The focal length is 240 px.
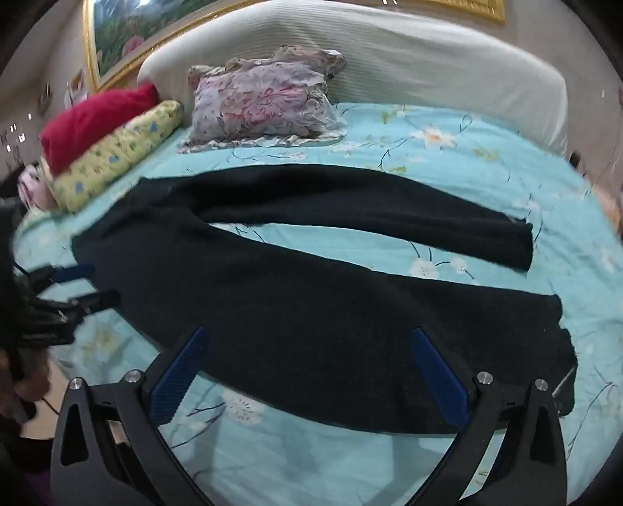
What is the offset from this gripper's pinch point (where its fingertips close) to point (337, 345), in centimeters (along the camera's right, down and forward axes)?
(1.6, 1.8, 1.1)

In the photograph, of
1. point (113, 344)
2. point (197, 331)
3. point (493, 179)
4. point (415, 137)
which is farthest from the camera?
point (415, 137)

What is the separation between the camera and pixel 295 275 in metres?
0.18

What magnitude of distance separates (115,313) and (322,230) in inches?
8.34

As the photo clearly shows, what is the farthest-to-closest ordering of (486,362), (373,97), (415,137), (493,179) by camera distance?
(373,97), (415,137), (493,179), (486,362)

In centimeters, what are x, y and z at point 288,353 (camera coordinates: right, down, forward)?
(-1.3, 5.9, 13.9)

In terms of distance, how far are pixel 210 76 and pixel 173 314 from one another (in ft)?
1.95

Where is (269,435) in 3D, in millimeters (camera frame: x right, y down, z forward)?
(-23, 100, 106)

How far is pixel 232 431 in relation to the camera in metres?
0.11

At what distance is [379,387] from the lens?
120mm

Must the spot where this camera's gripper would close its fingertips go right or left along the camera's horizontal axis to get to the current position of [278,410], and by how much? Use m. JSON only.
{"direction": "left", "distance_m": 0.020}

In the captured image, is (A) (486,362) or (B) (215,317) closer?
(A) (486,362)

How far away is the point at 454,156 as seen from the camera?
315 millimetres

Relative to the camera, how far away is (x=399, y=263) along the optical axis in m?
0.19

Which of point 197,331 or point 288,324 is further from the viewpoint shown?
point 288,324

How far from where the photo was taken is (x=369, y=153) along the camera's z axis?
1.042 feet

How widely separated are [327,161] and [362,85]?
0.36 m

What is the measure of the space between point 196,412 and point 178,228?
0.582 ft

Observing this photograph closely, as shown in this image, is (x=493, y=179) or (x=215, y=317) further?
(x=493, y=179)

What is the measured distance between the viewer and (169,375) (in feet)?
0.21

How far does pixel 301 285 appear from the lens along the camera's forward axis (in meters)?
0.17

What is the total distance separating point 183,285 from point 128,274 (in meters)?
0.08

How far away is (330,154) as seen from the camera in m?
0.32

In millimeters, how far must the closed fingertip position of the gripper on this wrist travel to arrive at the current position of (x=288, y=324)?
29

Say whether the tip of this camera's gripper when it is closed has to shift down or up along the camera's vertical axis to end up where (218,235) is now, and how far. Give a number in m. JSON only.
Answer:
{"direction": "up", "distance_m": 0.056}

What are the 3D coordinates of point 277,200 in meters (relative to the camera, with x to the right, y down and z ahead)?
(-0.034, -0.060, 0.248)

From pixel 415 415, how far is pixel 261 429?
0.289 feet
